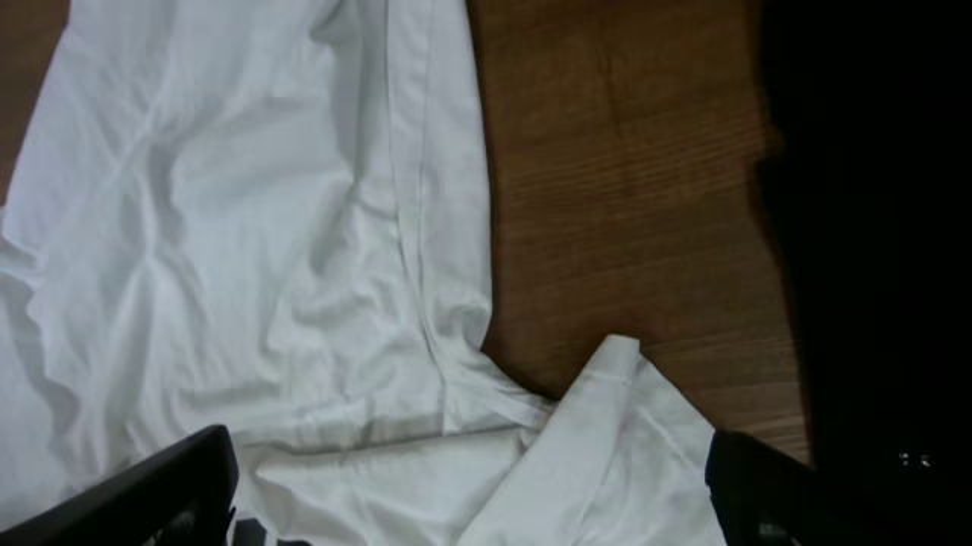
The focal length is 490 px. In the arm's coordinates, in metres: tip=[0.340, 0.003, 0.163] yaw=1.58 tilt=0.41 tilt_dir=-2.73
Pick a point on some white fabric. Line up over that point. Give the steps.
White fabric: at (245, 241)
Where the gripper would land: (537, 321)
Gap right in the picture ≈ -0.177 m
Gap up in the picture ≈ 0.043 m
Picture right, in the arm's axes = (cos(yaw), sin(yaw)) = (cos(1.58), sin(1.58)) = (-0.009, 1.000)
Picture up, in the arm's axes = (-sin(yaw), cos(yaw)) = (-1.000, -0.009)
Move = gap right · picture right + gap up · picture up = -0.177 · (-0.009, 1.000) + 0.043 · (-1.000, -0.009) = (-0.041, -0.177) m
New position = tip + move = (0.340, 0.003) + (-0.041, -0.177) = (0.299, -0.174) m
Distance to move = √((-0.041)² + (-0.177)²) = 0.182 m
Lined up to begin with (within 0.02 m)? 0.182 ≥ 0.02, so no
